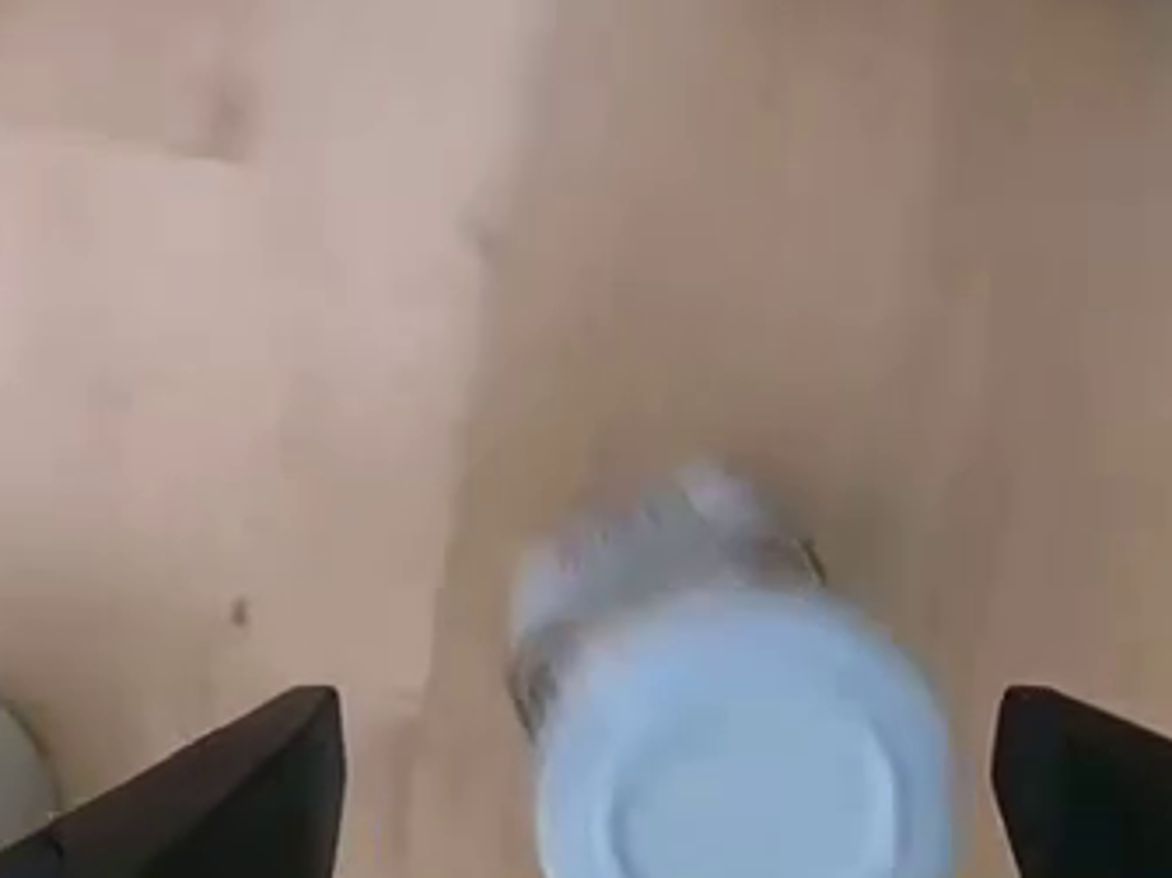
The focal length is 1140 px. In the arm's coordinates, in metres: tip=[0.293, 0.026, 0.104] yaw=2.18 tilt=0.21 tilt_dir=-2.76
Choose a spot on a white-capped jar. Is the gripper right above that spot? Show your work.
White-capped jar: pixel (739, 785)
Spot straight below the gripper: (666, 744)
Gap right in the image ≈ 0.008 m
Gap up in the image ≈ -0.004 m
Image right, in the arm's axes = (cos(yaw), sin(yaw)) = (cos(2.18), sin(2.18)) = (-0.572, 0.820)
Image up, in the arm's axes = (-sin(yaw), cos(yaw)) = (-0.820, -0.572)
Move = gap right × image right + gap up × image up = 0.008 × (-0.572, 0.820) + (-0.004) × (-0.820, -0.572) = (-0.001, 0.009) m
New position = tip + move = (0.293, 0.026) + (-0.001, 0.009) = (0.292, 0.035) m
Length of the move = √((-0.001)² + 0.009²) = 0.009 m
Lined up (within 0.02 m)? 0.009 < 0.02, so yes
